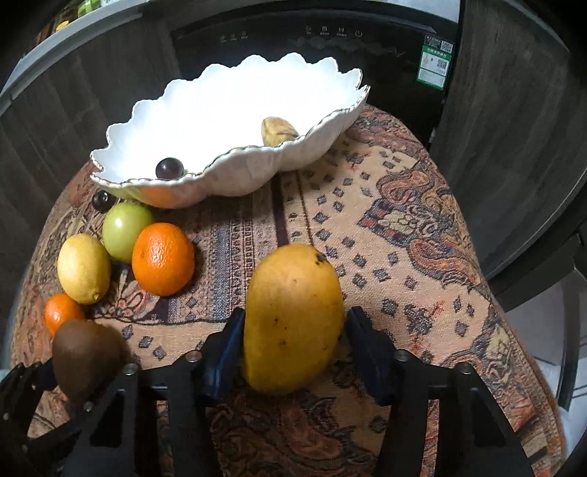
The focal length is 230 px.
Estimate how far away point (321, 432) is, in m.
0.092
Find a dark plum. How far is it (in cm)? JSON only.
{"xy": [170, 168], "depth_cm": 17.0}
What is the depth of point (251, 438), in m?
0.089
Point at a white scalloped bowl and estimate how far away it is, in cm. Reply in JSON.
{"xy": [204, 121], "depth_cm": 24.0}
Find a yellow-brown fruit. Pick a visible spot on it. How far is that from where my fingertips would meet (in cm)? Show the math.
Where the fingertips would meet: at (297, 315), depth ≈ 12.9 cm
Yellow-brown fruit: at (294, 310), depth ≈ 9.5 cm
Ahead = object depth − fingertip depth = 9.5 − 12.9 = -3.4 cm
Right of the fingertips ≈ -0.2 cm
Down from the fingertips ≈ -1.2 cm
Total distance = √(ahead² + right² + down²) = √((-3.4)² + (-0.2)² + (-1.2)²) = 3.6 cm
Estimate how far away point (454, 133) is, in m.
0.268
